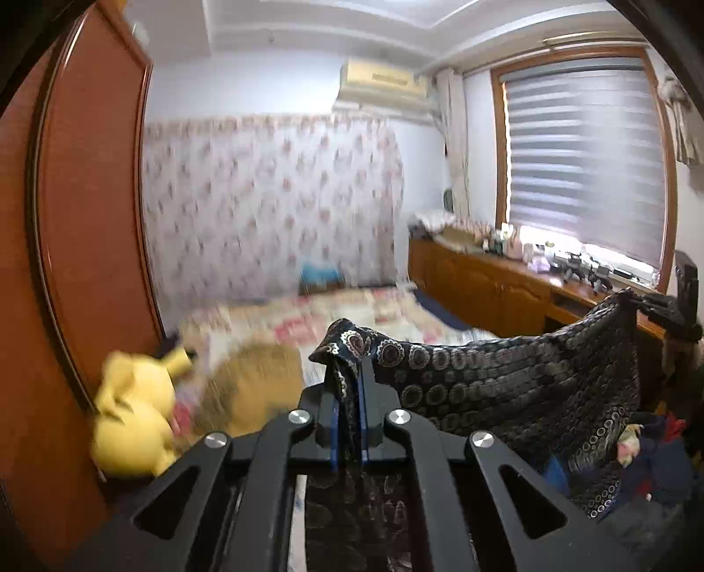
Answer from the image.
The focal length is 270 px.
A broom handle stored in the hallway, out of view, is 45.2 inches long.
Question: Does the wooden cabinet at pixel (493, 286) or the spot at pixel (255, 379) sit farther from the camera?
Answer: wooden cabinet

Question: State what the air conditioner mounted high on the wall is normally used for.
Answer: It is normally used to cool or heat the air in the room.

Question: From this vantage point, how far off is the surface at (434, 254) in m? Round it.
Answer: 2.2

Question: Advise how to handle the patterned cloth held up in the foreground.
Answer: Grip it gently by its edges and move it slowly so that it doesn't snag, stretch or tear.

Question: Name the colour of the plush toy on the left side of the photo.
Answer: The plush toy is yellow.

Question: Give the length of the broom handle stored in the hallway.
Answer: The broom handle is 45.2 inches long.

Question: I'd like the distance from the camera to the surface at (270, 372). Answer in m. Round it.
Answer: 0.5

Question: How far is the surface at (160, 263) from me, looking through this camera in m? Round it.
Answer: 1.8

